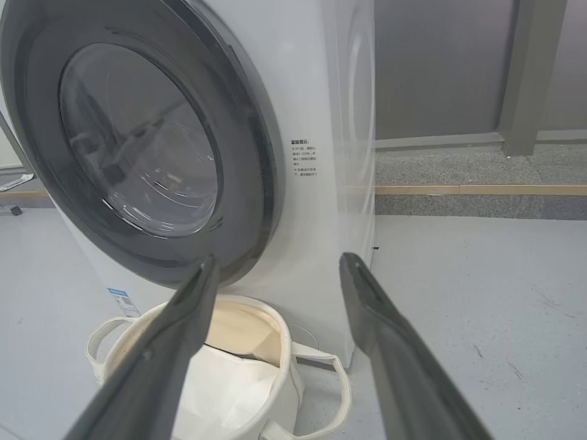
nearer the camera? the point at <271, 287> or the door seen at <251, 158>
the door seen at <251, 158>
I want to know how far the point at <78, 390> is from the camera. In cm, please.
65.5 cm
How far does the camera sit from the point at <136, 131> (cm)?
48.1 cm
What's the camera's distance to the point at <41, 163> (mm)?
502 mm
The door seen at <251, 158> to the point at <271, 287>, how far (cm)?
25.9 cm
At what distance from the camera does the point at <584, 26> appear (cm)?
90.7 cm
